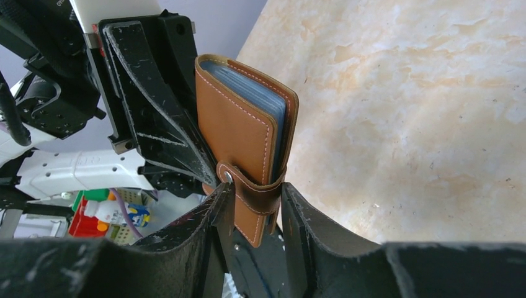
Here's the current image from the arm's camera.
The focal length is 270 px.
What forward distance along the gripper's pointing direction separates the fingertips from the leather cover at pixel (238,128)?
0.017 metres
